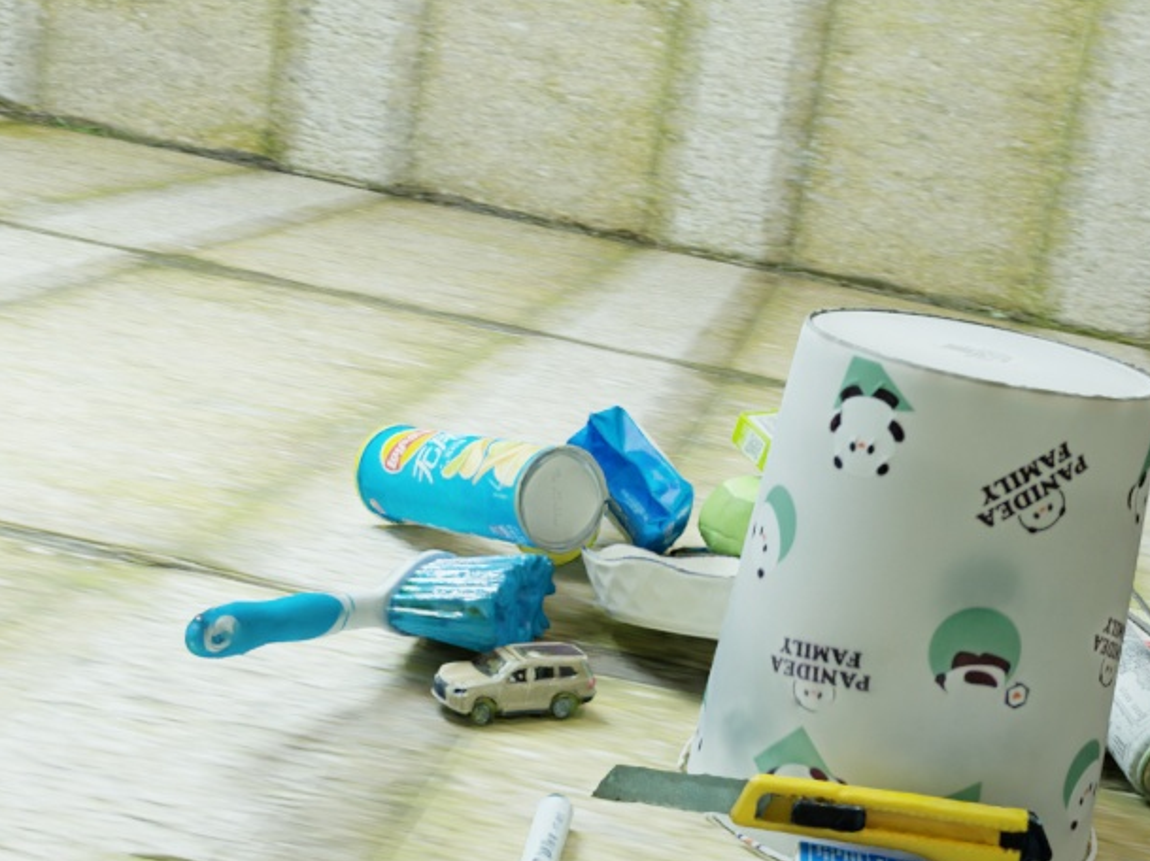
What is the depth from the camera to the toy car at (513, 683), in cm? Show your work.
Edge pixels: (431, 690), (595, 678)
Physical size parallel to the image plane ≈ 9.1 cm
Size in the image = √((595 − 431)² + (690 − 678)²) = 164 px
Focal length ≈ 1730 px
Distance = focal length × physical size ÷ size in the image = 1730 × 9.1 ÷ 164 = 96.0 cm
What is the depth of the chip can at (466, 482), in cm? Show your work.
Edge pixels: (359, 458), (606, 509)
Physical size parallel to the image plane ≈ 16.9 cm
Size in the image = √((606 − 359)² + (509 − 458)²) = 252 px
Distance = focal length × physical size ÷ size in the image = 1730 × 16.9 ÷ 252 = 116.0 cm
